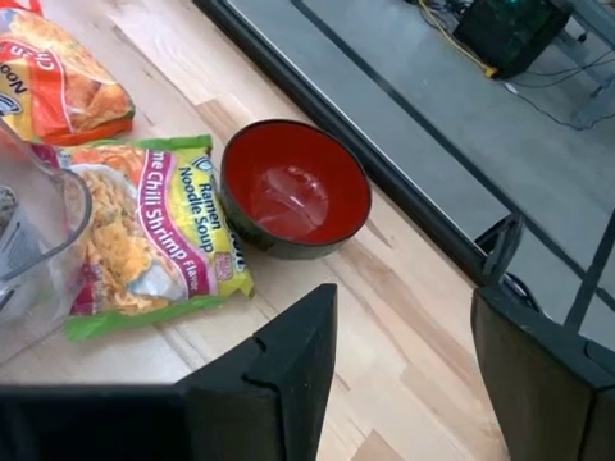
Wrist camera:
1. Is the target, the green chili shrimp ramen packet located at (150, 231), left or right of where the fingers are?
left
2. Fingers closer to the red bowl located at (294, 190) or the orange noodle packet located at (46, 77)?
the red bowl
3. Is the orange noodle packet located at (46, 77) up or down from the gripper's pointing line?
up
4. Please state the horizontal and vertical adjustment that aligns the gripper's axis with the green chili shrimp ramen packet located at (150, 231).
left 15.4 cm, then down 3.9 cm
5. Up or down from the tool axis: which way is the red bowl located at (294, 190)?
down
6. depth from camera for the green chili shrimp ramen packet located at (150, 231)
around 27.3 cm
